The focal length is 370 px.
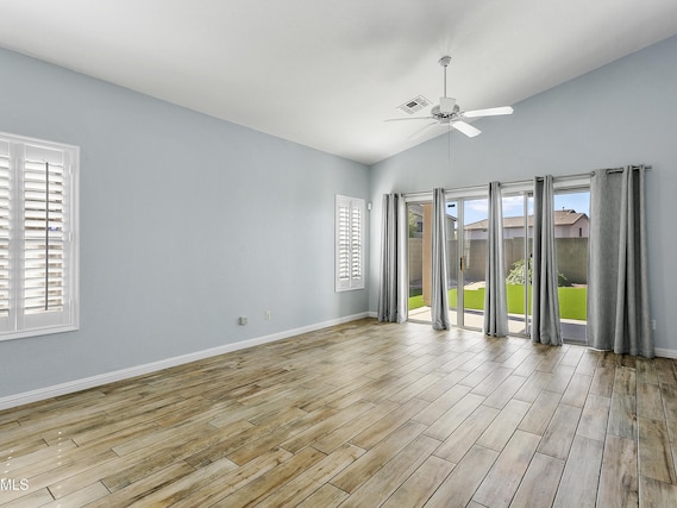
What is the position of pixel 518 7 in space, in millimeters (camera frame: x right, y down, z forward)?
(1632, -2247, 3417)

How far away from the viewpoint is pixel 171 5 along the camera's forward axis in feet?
8.68

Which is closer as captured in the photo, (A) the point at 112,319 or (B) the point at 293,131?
(A) the point at 112,319

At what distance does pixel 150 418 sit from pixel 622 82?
21.7 feet

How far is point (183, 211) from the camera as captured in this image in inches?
166

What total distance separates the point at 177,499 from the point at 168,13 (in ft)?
10.7

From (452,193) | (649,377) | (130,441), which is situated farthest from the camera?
(452,193)

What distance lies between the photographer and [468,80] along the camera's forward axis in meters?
4.61

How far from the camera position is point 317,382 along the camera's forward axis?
3693mm

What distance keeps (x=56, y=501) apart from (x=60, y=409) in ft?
4.48

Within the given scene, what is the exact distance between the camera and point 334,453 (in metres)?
2.40

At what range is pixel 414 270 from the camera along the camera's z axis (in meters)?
7.14

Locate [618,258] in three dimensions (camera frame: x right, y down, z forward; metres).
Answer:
(3.60, 0.06, 4.90)

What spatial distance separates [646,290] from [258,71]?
5249 mm

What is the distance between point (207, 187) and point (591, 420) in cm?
443

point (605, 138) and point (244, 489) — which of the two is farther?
point (605, 138)

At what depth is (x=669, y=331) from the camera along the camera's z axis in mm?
4687

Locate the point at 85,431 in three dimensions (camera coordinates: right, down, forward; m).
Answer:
(-1.88, 1.31, 2.64)

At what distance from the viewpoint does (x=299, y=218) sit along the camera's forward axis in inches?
227

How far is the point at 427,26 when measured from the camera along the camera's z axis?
135 inches

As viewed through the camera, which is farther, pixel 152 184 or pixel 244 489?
pixel 152 184

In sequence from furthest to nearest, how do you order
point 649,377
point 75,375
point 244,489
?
point 649,377 → point 75,375 → point 244,489

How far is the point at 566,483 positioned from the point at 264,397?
228 cm
